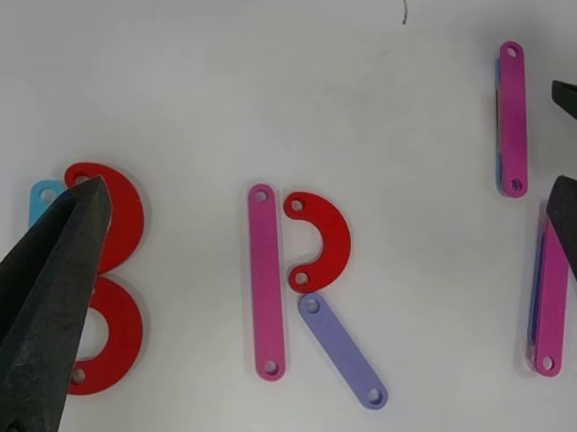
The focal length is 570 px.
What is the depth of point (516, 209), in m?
0.426
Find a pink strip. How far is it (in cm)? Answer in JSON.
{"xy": [263, 198], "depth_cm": 38.7}
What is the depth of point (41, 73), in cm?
37.9
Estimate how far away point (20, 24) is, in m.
0.385
